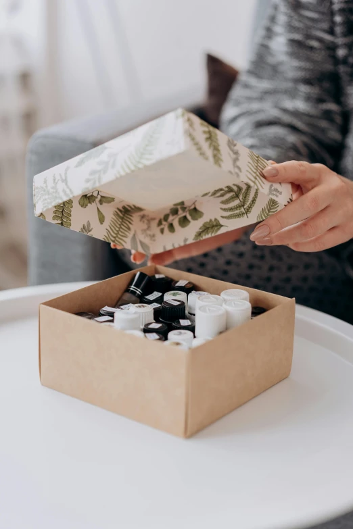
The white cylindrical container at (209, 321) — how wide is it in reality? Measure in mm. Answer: 22 millimeters
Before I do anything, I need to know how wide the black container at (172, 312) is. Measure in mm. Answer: 19 millimeters
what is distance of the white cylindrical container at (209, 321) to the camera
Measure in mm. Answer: 592 millimeters
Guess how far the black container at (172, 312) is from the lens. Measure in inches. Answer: 24.6 inches
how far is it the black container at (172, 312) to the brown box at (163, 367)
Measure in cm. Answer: 8.0 centimeters
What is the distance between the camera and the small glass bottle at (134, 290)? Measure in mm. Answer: 670 millimeters
